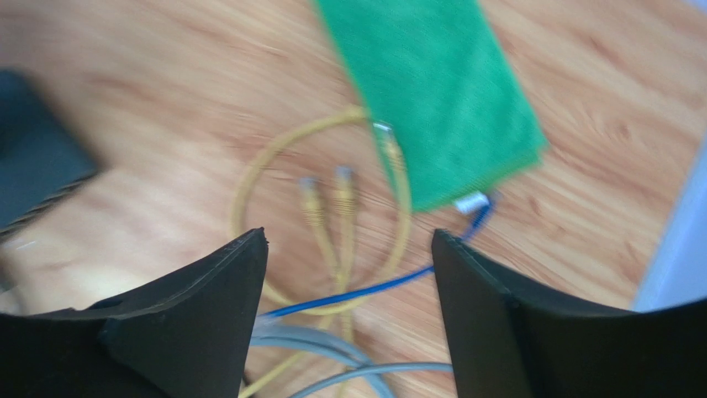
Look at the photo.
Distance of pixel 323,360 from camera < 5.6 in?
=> nope
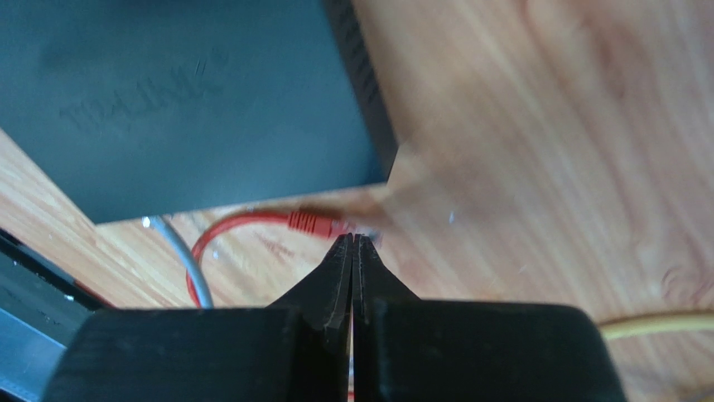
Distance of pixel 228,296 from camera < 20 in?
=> yep
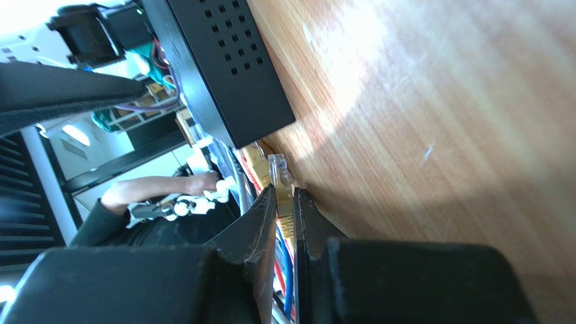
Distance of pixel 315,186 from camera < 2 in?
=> nope
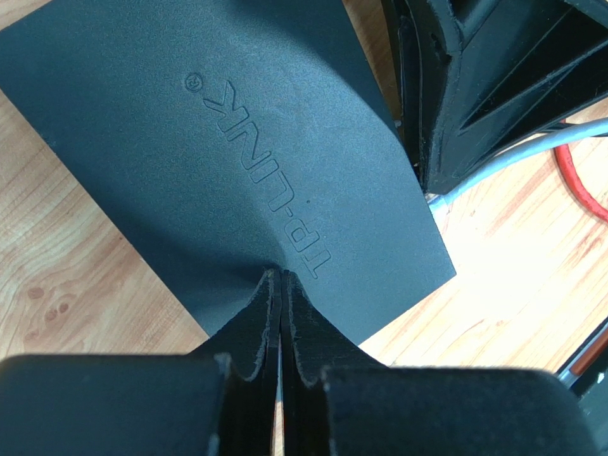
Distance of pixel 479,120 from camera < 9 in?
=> yep
